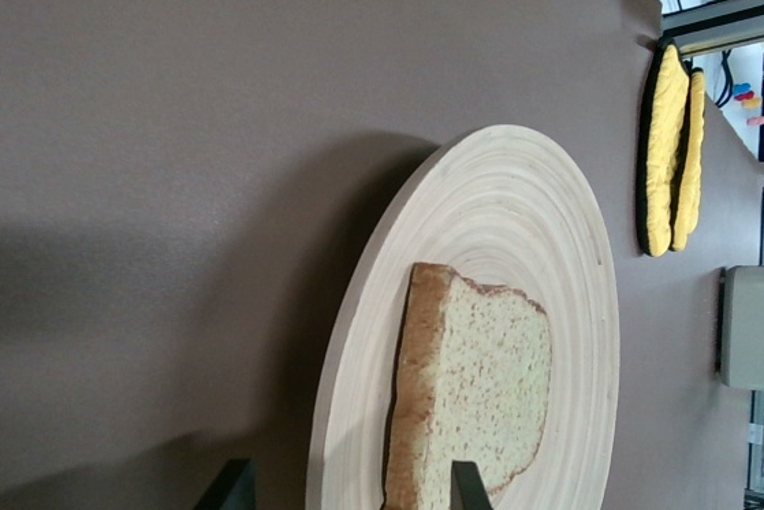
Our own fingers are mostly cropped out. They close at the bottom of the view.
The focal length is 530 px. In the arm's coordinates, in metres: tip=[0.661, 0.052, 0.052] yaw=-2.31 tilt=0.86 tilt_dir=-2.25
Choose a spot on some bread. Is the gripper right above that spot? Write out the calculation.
Bread: pixel (474, 373)
Spot straight below the gripper: (325, 496)
Offset right in the picture ≈ 0.104 m
Offset up in the picture ≈ 0.024 m
Picture right, in the arm's axes = (cos(yaw), sin(yaw)) = (cos(-2.31), sin(-2.31)) = (-0.674, -0.739)
Picture up, in the arm's axes = (-sin(yaw), cos(yaw)) = (0.739, -0.674)
Move = offset right × picture right + offset up × picture up = 0.104 × (-0.674, -0.739) + 0.024 × (0.739, -0.674) = (-0.052, -0.093) m
Goal = tip + move = (0.661, 0.052) + (-0.052, -0.093) = (0.609, -0.041) m
Length of the move = √((-0.052)² + (-0.093)²) = 0.107 m
Lined up (within 0.02 m)? 0.107 ≥ 0.02, so no
